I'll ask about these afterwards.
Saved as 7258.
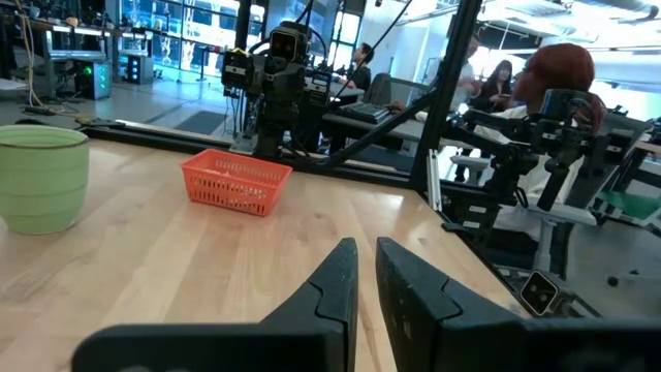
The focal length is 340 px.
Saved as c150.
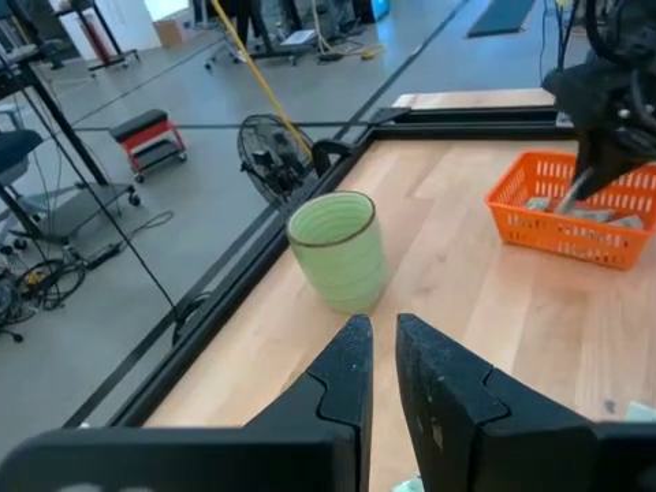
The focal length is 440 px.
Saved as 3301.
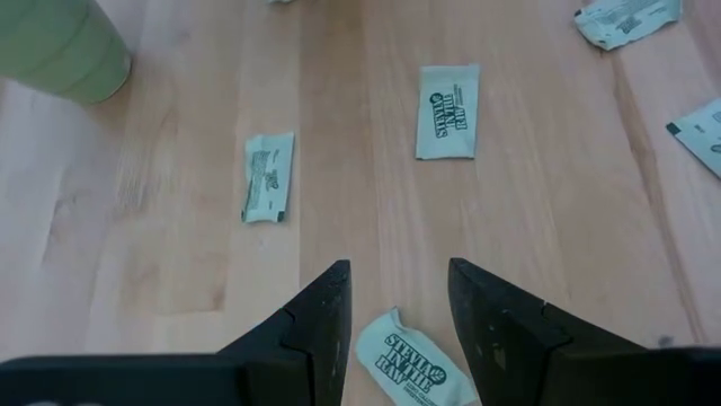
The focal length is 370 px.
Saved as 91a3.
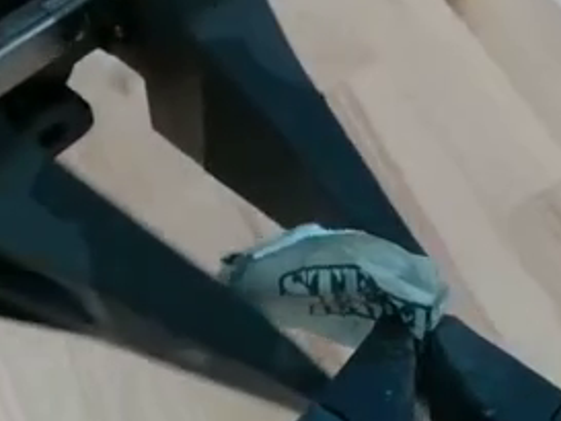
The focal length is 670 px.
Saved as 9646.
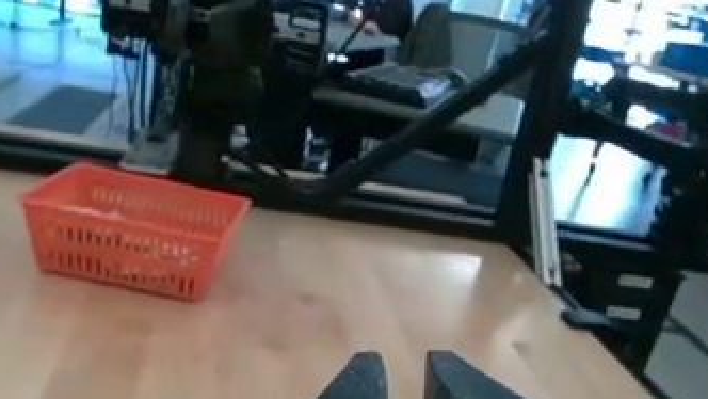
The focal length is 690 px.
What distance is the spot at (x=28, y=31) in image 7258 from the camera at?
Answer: Somewhere near 11.7 ft.
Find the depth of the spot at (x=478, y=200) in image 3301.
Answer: The depth is 0.6 ft.
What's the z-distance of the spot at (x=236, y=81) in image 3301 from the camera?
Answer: I'd say 0.9 ft.
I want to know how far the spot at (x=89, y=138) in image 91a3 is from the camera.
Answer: I'd say 1.1 ft.
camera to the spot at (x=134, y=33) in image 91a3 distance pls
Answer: 0.4 ft.
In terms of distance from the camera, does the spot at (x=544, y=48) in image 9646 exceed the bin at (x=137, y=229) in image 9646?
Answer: yes
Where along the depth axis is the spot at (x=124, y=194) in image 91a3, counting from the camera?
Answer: Close to 1.1 ft.
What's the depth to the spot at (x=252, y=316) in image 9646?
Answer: I'd estimate 1.6 ft.
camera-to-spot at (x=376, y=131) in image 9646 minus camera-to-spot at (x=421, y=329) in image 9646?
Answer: Close to 2.3 ft.
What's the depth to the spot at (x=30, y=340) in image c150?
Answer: That's 6.9 ft.
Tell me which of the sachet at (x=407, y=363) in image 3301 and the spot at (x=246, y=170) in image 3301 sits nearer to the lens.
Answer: The sachet at (x=407, y=363) in image 3301 is in front.
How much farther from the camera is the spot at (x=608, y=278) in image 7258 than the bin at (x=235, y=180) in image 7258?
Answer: Something like 6.5 ft.
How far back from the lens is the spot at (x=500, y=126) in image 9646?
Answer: Its depth is about 3.7 ft.
